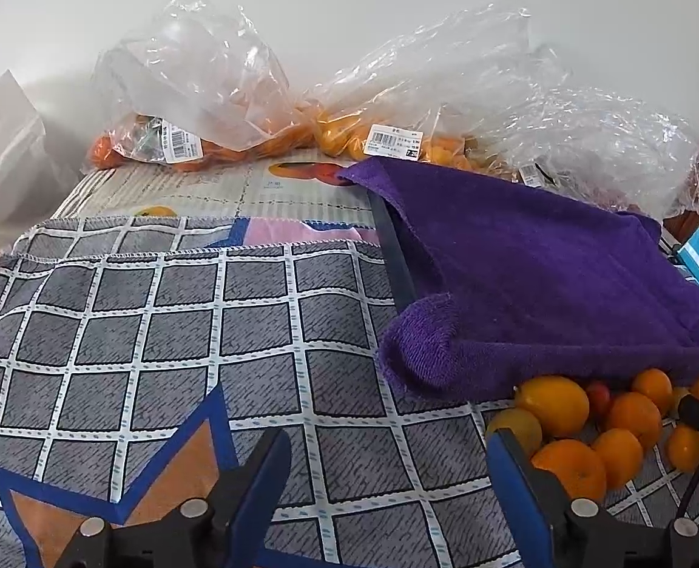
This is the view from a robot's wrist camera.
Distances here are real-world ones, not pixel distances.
Point [545, 59] and point [84, 304] are 544 mm apart.
Point [633, 485] and point [612, 492] are 19 mm apart.
Along the camera's viewing axis, point [547, 402] is 152 mm out.
From the camera's viewpoint, the farther of point [168, 493] and point [612, 492] is point [612, 492].
Of point [545, 59] and point [84, 304], the more remote from the camera is point [545, 59].
The straight-line distance between point [209, 123] and point [168, 493] is 218 mm.
